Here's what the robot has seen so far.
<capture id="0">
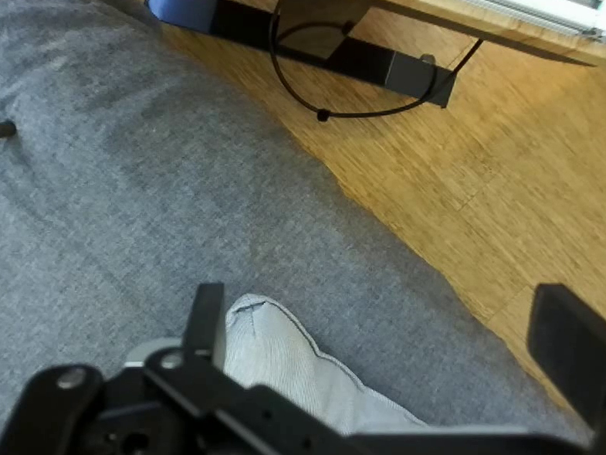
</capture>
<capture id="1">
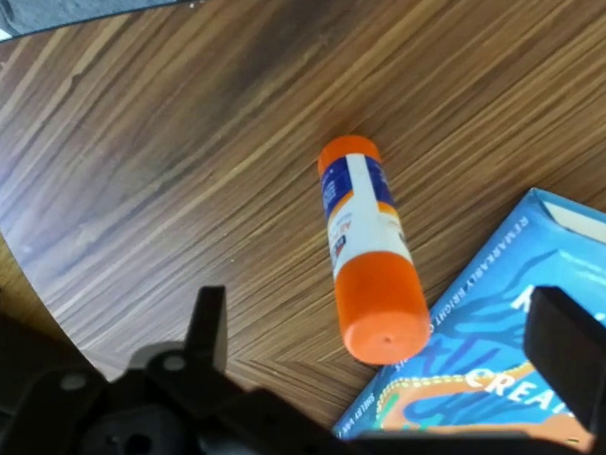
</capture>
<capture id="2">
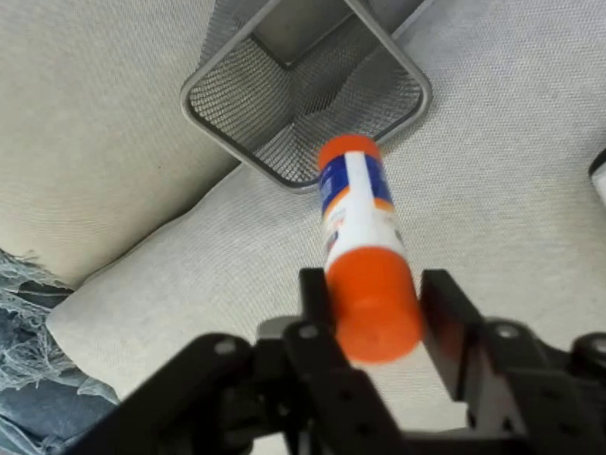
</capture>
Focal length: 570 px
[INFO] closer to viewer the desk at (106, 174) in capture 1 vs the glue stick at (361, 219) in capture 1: The glue stick
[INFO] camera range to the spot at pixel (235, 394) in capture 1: 9.7 cm
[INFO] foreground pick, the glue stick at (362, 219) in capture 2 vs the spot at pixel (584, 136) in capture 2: The glue stick at (362, 219) in capture 2
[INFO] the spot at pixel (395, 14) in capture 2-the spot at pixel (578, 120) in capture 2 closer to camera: The spot at pixel (578, 120) in capture 2
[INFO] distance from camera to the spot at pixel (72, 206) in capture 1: 26.3 cm
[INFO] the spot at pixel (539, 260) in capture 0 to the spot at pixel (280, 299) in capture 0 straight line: 67.1 cm
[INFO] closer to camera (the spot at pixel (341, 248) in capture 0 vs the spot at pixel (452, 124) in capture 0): The spot at pixel (341, 248) in capture 0
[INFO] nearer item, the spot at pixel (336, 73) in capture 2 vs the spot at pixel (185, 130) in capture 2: The spot at pixel (336, 73) in capture 2
